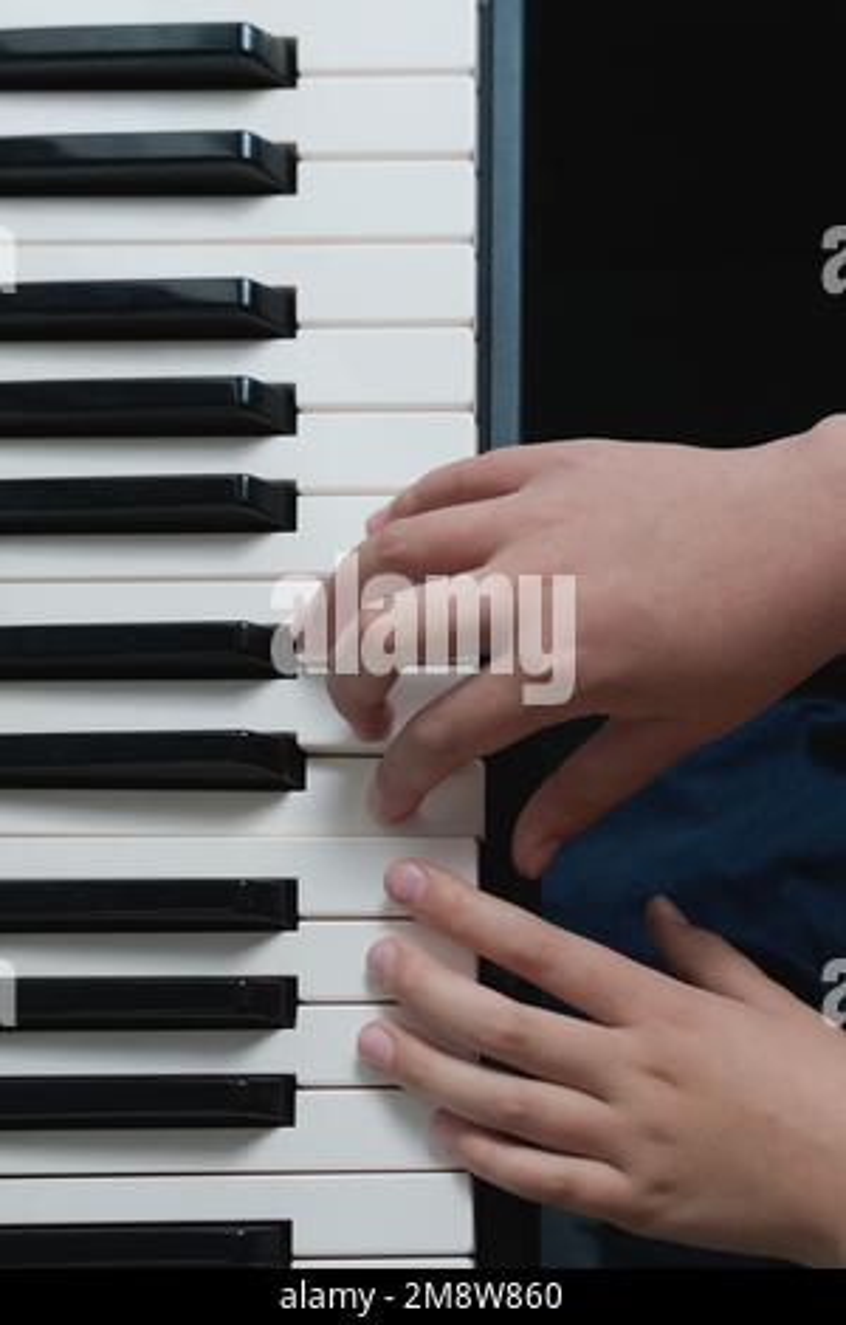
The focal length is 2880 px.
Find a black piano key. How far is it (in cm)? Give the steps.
Position in the image: (156, 1005)
Endpoints: (18, 1005), (294, 1005)
Span in pixels = 294 - 18 = 276 px
Actual span ≈ 7.6 cm
Depth = focal length × actual span / span in pixels = 2880 × 7.6 / 276 = 79.3 cm
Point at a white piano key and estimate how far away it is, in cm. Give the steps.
Position in the image: (294, 266)
Endpoints: (18, 255), (475, 288)
Span in pixels = √((475 - 18)² + (288 - 255)²) = 458 px
Actual span ≈ 13.0 cm
Depth = focal length × actual span / span in pixels = 2880 × 13.0 / 458 = 81.7 cm
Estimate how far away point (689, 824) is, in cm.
96.5
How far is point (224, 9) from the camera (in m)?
0.827
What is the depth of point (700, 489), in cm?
79.2
